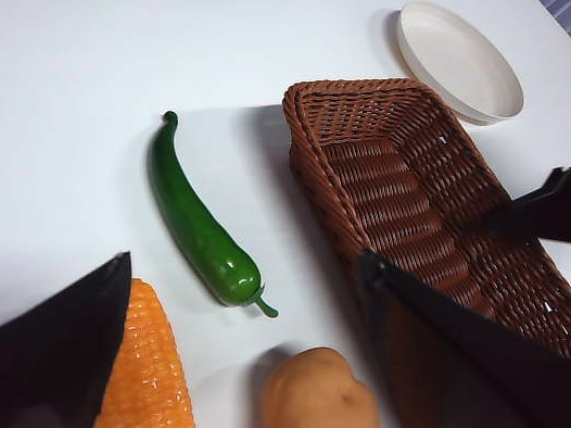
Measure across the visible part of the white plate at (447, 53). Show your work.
Physical size ≈ 19.6 cm
Edges: (401, 13), (516, 114)
Size in the image = sqrt((516 - 401)^2 + (114 - 13)^2) = 153 px
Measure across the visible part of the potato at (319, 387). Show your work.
Physical size ≈ 5.8 cm
Edges: (264, 387), (366, 387)
Size in the image = 366 - 264 = 102 px
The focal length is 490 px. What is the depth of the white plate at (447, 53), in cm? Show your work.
Distance from the camera = focal length * physical size / size in the image = 490 * 19.6 / 153 = 62.8 cm
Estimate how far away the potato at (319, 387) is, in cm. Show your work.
Distance from the camera = focal length * physical size / size in the image = 490 * 5.8 / 102 = 27.9 cm
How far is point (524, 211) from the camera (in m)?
0.389
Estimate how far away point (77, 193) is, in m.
0.339
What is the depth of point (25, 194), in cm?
32.2
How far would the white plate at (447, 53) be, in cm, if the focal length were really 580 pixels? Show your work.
Distance from the camera = focal length * physical size / size in the image = 580 * 19.6 / 153 = 74.3 cm
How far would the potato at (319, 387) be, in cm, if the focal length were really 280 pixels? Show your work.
Distance from the camera = focal length * physical size / size in the image = 280 * 5.8 / 102 = 15.9 cm
